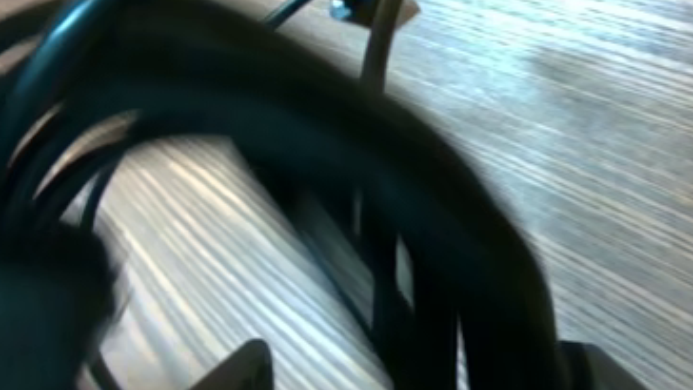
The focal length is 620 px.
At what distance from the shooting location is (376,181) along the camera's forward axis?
0.281 ft

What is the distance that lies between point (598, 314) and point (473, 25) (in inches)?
4.17

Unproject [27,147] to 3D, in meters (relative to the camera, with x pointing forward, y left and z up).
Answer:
(0.078, 0.037, 0.006)

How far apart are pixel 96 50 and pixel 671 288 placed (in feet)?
0.51

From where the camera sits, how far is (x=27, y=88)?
2.96 inches

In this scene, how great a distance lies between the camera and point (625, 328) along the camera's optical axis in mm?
176

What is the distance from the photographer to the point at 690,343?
0.16 meters

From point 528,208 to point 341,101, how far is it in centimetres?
13.1

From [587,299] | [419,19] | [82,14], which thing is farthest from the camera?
[419,19]

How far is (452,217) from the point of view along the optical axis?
0.286 ft

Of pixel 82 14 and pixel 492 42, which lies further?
pixel 492 42

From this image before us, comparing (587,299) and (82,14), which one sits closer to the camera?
(82,14)

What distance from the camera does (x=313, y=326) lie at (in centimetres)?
28.5

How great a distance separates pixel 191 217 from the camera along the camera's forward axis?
14.29 inches

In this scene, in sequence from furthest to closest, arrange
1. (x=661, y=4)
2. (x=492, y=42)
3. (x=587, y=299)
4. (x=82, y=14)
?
(x=492, y=42) > (x=587, y=299) > (x=661, y=4) > (x=82, y=14)

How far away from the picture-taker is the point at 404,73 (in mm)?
238

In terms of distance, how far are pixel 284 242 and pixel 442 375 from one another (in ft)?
0.68

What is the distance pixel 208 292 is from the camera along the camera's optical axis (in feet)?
1.15

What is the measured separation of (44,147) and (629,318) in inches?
6.26

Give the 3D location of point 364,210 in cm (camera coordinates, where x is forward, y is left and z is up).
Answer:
(8.8, -0.3, -0.2)

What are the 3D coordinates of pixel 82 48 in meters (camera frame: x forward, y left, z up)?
(0.075, 0.030, 0.017)

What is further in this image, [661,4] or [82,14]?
[661,4]
